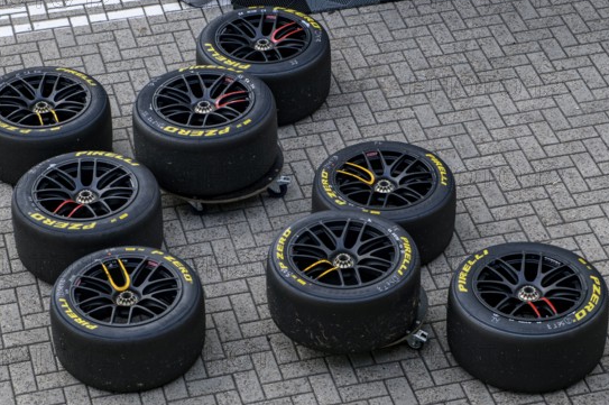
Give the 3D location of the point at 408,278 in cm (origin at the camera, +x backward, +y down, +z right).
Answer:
(-1069, 56, 77)

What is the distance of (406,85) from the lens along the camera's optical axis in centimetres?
1401

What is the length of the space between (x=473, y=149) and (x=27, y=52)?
4.54m

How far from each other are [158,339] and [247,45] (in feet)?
12.9

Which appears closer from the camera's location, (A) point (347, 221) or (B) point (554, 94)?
(A) point (347, 221)

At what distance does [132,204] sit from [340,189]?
170 centimetres

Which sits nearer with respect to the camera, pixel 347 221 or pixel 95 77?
pixel 347 221

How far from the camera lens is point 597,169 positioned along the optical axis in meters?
13.0

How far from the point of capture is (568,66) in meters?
14.3

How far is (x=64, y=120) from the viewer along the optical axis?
1251 cm

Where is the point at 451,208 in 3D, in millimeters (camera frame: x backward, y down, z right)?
(-11774, 46, 1197)

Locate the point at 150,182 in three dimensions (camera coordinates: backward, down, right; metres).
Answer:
(-11.69, -0.16, -1.24)

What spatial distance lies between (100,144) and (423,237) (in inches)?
118

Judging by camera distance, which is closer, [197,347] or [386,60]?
[197,347]

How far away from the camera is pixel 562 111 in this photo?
13.7 metres

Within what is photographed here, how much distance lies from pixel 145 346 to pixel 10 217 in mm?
2572

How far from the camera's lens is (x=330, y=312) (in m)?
10.5

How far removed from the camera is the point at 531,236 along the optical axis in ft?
40.3

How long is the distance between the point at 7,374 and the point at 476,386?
3.53m

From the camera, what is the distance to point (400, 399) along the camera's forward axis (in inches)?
423

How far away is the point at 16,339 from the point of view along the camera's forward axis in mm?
11170
